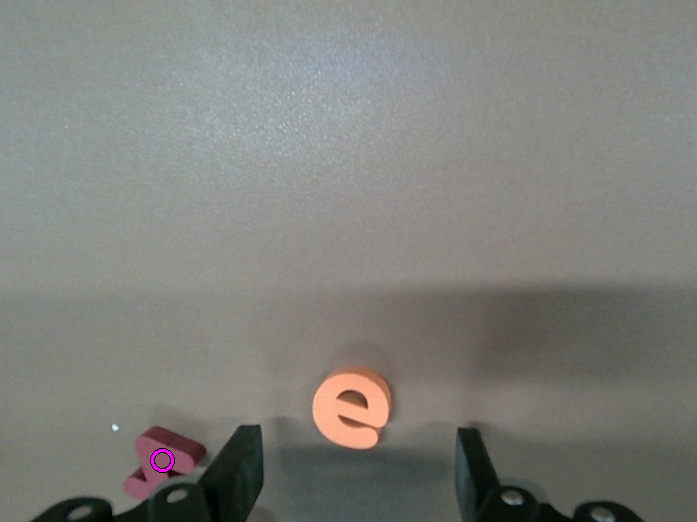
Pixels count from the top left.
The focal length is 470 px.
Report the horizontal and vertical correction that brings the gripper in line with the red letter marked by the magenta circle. 69 millimetres left, 4 millimetres down
